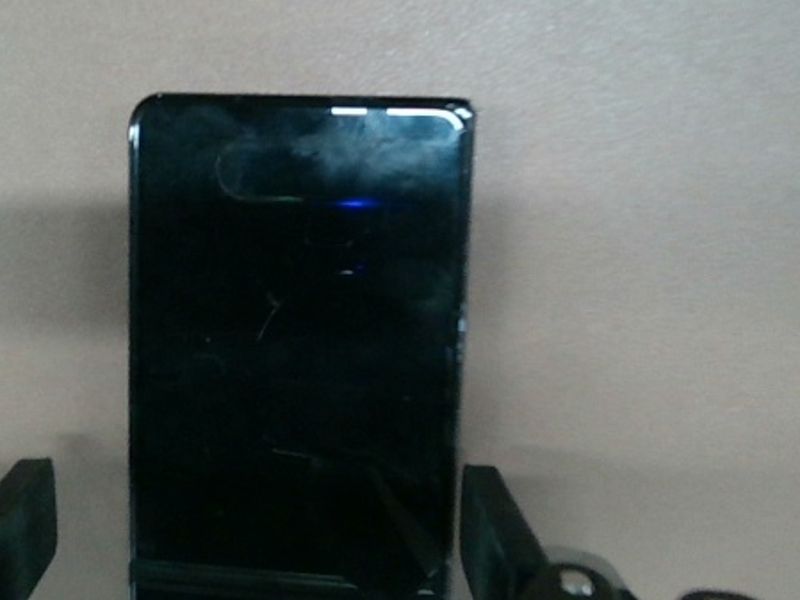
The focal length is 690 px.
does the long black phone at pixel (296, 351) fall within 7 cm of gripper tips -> yep
